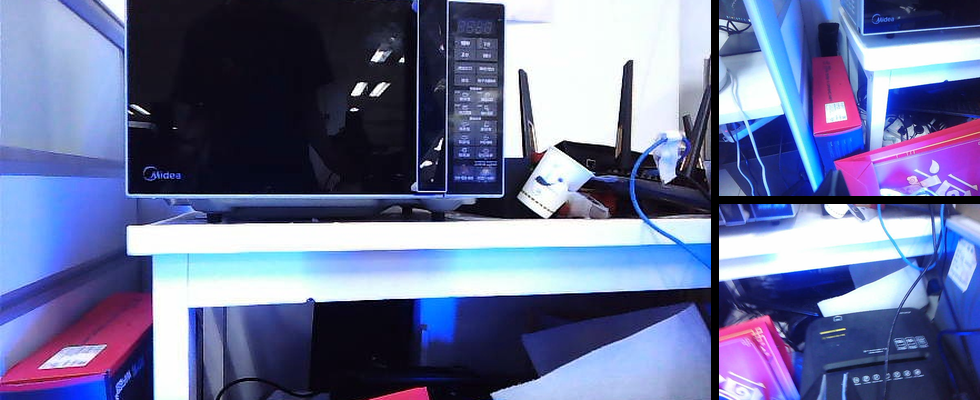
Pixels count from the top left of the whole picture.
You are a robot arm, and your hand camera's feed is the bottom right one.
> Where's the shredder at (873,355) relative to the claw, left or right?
Right
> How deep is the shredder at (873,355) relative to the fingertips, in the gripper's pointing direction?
Approx. 23.1 cm
